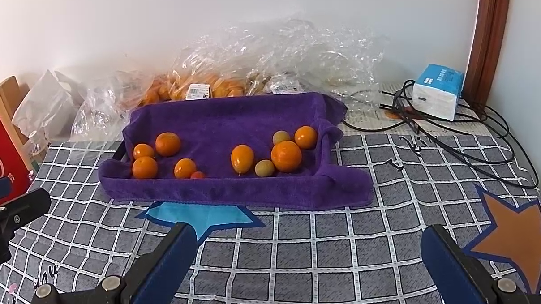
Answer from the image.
The width across the oval orange fruit @ [286, 157] works out to 4.0 centimetres.
